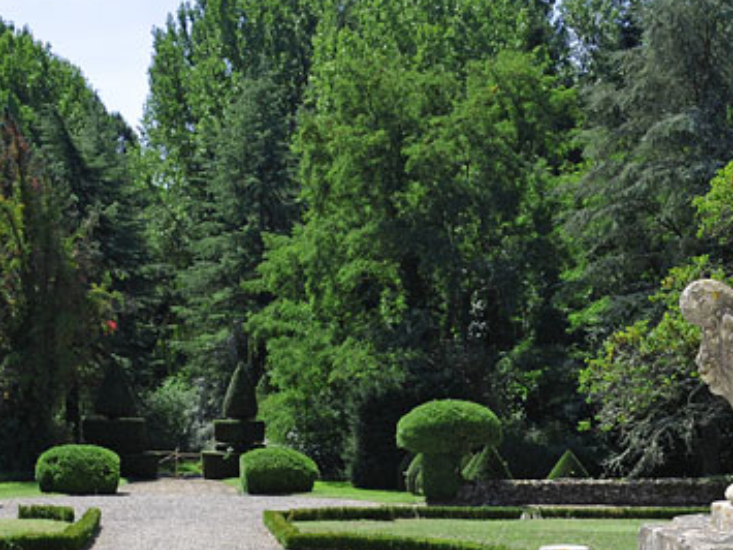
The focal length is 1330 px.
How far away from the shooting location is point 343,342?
34.3 m

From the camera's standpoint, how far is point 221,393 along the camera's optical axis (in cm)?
4287

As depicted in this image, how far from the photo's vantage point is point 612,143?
105 ft

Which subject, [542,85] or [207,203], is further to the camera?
[207,203]

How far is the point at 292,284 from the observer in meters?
36.7

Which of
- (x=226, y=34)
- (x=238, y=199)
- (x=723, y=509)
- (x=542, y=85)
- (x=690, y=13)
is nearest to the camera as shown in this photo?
(x=723, y=509)

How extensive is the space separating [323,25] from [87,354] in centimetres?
1642

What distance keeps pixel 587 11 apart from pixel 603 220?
13.3 m

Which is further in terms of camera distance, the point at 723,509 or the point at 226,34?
the point at 226,34

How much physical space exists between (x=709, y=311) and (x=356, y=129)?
31.7 m

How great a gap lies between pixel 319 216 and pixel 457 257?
473cm

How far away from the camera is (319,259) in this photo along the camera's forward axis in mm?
34999

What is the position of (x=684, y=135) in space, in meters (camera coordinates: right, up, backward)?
(7.15, 3.12, -29.89)

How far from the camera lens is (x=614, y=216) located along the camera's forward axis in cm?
3095

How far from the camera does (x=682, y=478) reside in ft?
95.2

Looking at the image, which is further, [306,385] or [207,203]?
[207,203]

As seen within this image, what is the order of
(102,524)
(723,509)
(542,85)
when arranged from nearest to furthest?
1. (723,509)
2. (102,524)
3. (542,85)

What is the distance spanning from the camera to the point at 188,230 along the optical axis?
4866 centimetres

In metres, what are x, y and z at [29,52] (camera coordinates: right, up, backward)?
(-14.59, 9.59, -59.38)

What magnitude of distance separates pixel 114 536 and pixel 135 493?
29.8 feet

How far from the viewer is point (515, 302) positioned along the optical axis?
1348 inches

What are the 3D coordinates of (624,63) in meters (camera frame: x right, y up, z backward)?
(6.24, 5.09, -32.32)

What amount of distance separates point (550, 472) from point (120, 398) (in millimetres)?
11949
